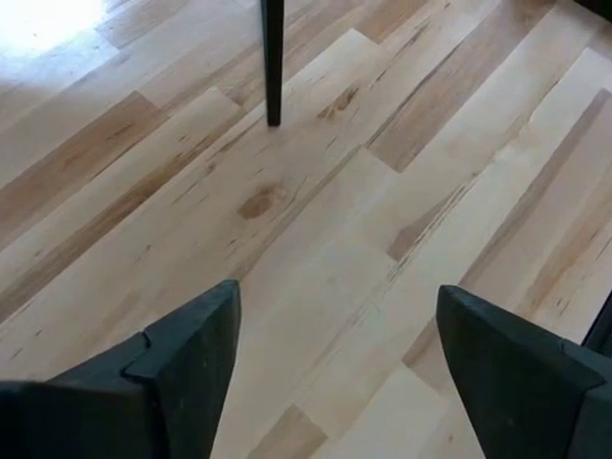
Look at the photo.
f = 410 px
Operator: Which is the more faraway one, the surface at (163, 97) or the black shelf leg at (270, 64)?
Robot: My answer is the surface at (163, 97).
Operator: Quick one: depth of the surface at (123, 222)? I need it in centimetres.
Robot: 31.2cm, roughly.
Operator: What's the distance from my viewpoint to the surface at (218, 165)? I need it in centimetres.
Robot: Maybe 33.6cm.
